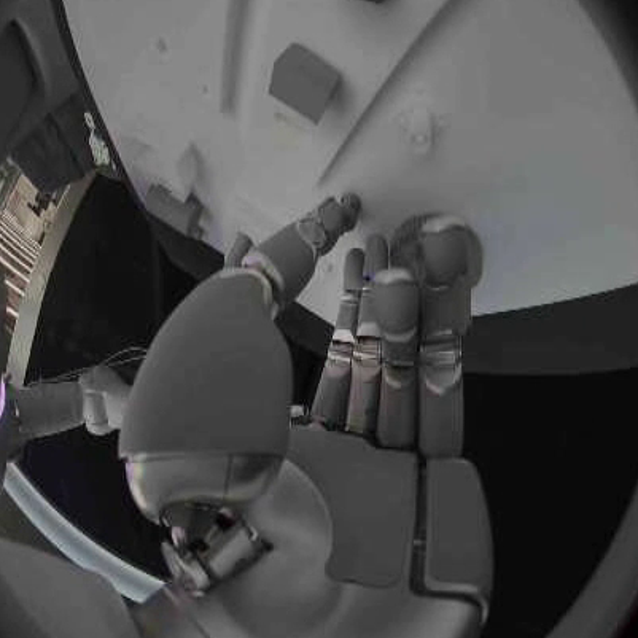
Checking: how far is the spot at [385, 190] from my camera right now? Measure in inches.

4.3 in

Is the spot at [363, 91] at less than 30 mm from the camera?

nope

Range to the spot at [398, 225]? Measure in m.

0.125 m

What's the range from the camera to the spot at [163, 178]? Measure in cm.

14.7 cm

